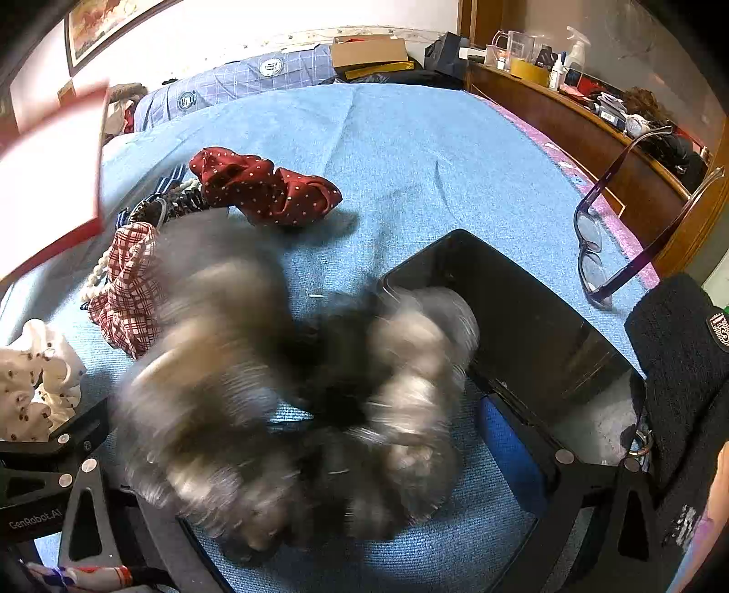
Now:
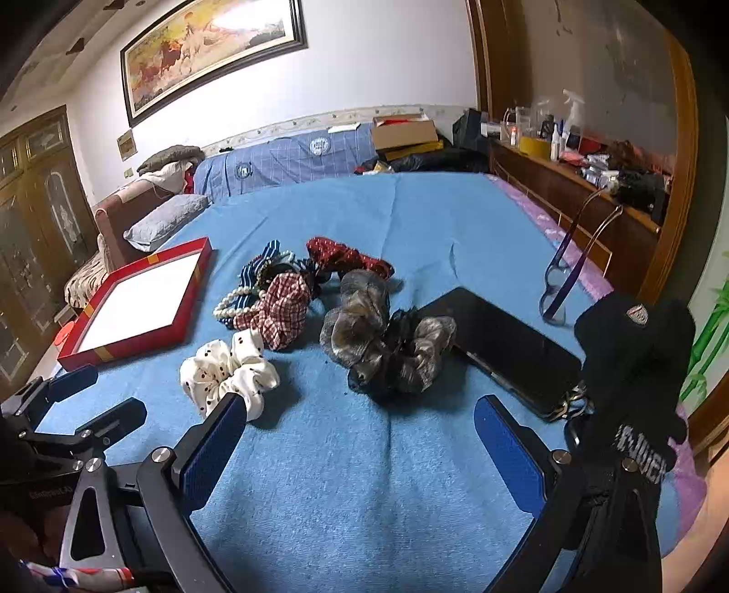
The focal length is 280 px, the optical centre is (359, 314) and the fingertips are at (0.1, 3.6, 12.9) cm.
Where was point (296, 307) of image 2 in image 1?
[143, 290]
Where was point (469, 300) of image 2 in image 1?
[483, 258]
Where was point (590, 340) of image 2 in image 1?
[653, 355]
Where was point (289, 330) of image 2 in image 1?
[144, 330]
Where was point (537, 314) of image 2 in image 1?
[578, 285]
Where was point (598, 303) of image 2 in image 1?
[653, 291]
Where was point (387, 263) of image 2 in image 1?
[329, 184]
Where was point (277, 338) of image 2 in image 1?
[132, 344]
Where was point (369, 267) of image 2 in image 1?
[293, 193]
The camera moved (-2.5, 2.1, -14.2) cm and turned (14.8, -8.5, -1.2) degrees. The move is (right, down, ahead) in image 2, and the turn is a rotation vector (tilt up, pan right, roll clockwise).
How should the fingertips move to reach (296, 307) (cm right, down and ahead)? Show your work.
Match in image 1: (143, 290)
Lens distortion: too large to triangulate
Depth by eye: about 25.7 cm
Right of the camera = (x - centre x) * depth / focal length = (296 - 359) * 25.7 / 280 = -5.8 cm
Down from the camera = (y - centre y) * depth / focal length = (307 - 314) * 25.7 / 280 = -0.6 cm
From the fingertips = (right, down, depth) - fingertips = (-5.8, -0.6, 25.7) - (0.1, 3.6, 12.9) = (-5.9, -4.2, 12.8) cm
Would closing now pinch that exact spot? no
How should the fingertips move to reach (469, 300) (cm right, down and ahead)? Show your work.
Match in image 1: (483, 258)
Lens distortion: small
With the camera's turn undone = (483, 258) rotated by (-14.8, 8.5, 1.2) degrees = (534, 333)
Parallax in x = 534 - 469 = 65 px
Pixels from centre = 534 - 359 = 175 px
Depth = (focal length * move right - pixels from centre * move ahead) / parallax = (280 * (-2.5) - 175 * (-14.2)) / 65 = (-700 - (-2485)) / 65 = 1785 / 65 = 27.5 cm
Right of the camera: about 11.4 cm
Down from the camera: about -1.4 cm
From the fingertips = (right, down, depth) - fingertips = (11.4, -1.4, 27.5) - (0.1, 3.6, 12.9) = (11.3, -5.0, 14.6) cm
Would closing now pinch that exact spot? no
